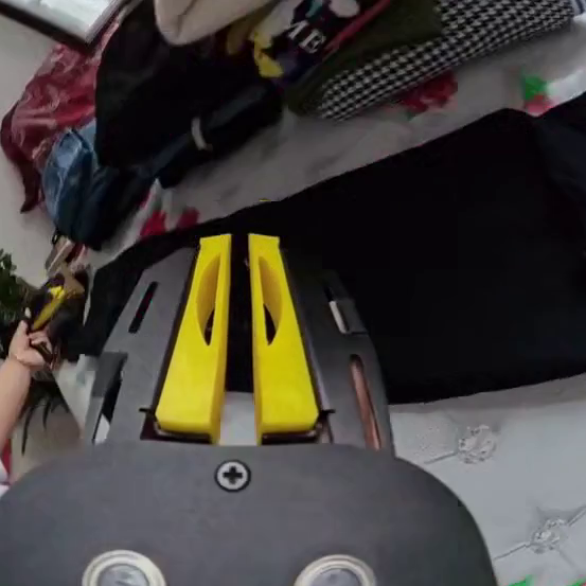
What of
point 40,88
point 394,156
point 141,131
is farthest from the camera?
point 40,88

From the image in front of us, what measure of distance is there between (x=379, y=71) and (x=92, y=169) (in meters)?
0.654

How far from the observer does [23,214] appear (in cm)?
103.2

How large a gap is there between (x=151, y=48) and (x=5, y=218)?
53.51 inches

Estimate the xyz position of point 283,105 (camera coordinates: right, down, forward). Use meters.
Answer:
(-0.004, -0.296, 0.418)

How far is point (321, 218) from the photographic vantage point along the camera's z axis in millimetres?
317

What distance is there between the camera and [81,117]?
875 mm

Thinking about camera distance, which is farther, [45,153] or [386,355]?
[45,153]

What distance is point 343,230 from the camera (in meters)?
0.297

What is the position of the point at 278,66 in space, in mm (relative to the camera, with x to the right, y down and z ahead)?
(-4, -228, 250)

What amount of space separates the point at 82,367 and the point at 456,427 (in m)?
0.776

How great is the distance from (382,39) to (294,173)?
19.7 centimetres

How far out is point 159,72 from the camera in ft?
0.968

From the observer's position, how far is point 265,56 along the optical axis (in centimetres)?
24.2

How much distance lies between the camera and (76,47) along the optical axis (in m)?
0.775

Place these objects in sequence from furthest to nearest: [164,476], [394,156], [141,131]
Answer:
[141,131], [394,156], [164,476]

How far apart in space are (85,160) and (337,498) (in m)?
0.777

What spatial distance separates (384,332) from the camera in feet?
0.823

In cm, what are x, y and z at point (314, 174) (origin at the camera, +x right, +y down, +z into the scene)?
(3.0, -14.4, 35.1)

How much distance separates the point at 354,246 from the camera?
0.287 meters

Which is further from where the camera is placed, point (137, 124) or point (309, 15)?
point (137, 124)

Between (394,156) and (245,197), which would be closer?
(394,156)

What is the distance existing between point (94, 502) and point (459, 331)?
23.7 cm
